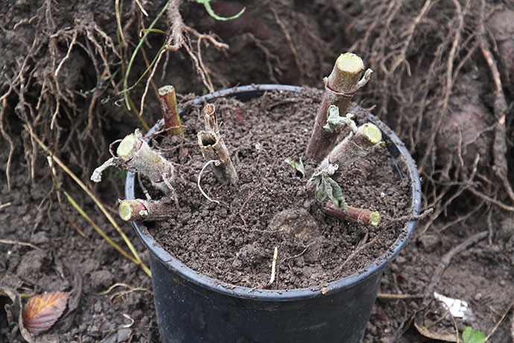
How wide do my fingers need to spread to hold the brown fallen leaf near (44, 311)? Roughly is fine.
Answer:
Approximately 1 inch.
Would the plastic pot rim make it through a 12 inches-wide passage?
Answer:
Yes.
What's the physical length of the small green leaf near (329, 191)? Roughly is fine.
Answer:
close to 1 inch
